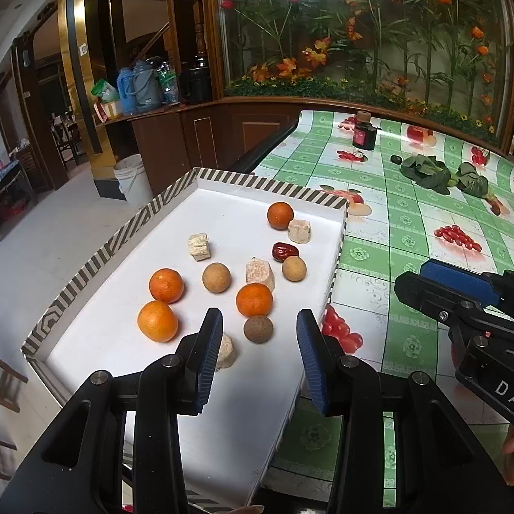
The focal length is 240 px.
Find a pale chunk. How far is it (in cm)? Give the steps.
Location: (299, 231)
Endpoints: (288, 229), (311, 233)
Size in the image = √((311 - 288)² + (233 - 229)²) = 23 px
True size ≈ 2.7 cm
Depth = focal length × true size / size in the image = 240 × 2.7 / 23 = 28.2 cm
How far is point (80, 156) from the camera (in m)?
3.085
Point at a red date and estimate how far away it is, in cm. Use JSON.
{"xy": [284, 251], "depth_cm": 24.4}
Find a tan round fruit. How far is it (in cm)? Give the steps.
Location: (216, 277)
Endpoints: (209, 264), (223, 291)
Size in the image = √((223 - 209)² + (291 - 264)²) = 30 px
True size ≈ 2.8 cm
Depth = focal length × true size / size in the image = 240 × 2.8 / 30 = 22.4 cm
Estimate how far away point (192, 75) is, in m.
1.082
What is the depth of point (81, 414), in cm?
4.9
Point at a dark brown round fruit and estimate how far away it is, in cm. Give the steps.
Location: (258, 327)
Endpoints: (243, 329), (273, 329)
Size in the image = 273 - 243 = 30 px
True size ≈ 2.4 cm
Depth = focal length × true size / size in the image = 240 × 2.4 / 30 = 19.2 cm
